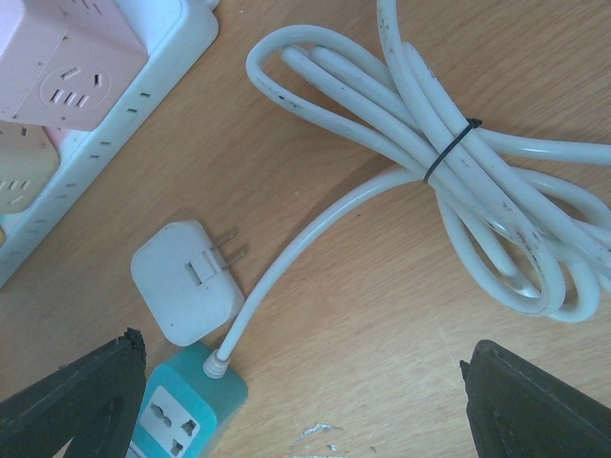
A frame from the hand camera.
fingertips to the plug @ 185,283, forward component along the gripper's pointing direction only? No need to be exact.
Approximately 11 cm
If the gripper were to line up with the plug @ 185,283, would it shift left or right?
Left
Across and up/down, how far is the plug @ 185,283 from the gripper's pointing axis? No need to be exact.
7 cm left; 5 cm down
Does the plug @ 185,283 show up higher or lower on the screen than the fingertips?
Higher
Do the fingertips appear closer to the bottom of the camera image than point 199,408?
No
